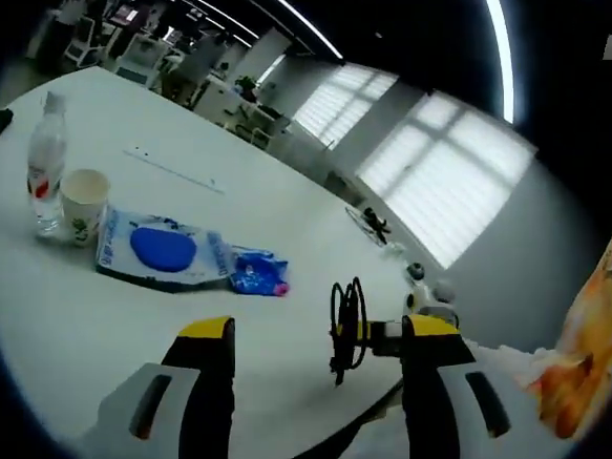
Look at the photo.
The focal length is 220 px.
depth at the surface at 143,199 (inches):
12.6
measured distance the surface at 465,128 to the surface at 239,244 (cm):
285.5
